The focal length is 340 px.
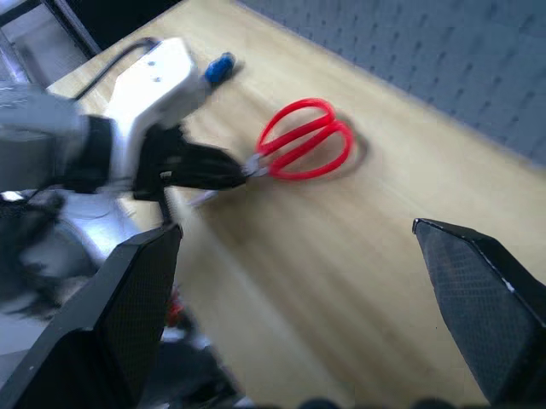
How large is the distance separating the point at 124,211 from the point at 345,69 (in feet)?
0.919

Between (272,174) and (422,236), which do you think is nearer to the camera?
(422,236)

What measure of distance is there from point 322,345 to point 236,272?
8.9 centimetres

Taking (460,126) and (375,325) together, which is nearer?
(375,325)

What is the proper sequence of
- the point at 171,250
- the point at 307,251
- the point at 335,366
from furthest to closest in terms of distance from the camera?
the point at 307,251 → the point at 335,366 → the point at 171,250

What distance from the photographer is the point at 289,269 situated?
27.4cm

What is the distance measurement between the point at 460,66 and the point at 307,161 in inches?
5.72

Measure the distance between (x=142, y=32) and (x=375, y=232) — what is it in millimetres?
457

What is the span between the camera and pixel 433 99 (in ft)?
1.010

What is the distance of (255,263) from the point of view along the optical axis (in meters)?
0.283

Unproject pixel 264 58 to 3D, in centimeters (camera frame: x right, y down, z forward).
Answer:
(-0.4, -17.8, 40.7)

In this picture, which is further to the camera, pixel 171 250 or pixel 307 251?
pixel 307 251

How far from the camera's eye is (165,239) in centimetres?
9.4

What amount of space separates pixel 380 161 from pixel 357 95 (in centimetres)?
8.6

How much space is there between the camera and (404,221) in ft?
0.887

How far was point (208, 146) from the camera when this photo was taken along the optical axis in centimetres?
27.0

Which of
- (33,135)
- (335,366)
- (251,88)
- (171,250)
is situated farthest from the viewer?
(251,88)

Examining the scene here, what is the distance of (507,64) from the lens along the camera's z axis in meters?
0.232

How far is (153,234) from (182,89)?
0.140 meters

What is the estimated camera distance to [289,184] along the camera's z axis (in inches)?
12.30

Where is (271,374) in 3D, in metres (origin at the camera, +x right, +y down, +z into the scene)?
(0.003, 0.123, 0.241)

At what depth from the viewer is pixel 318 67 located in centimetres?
37.6

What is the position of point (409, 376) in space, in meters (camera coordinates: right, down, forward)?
(0.094, 0.114, 0.220)
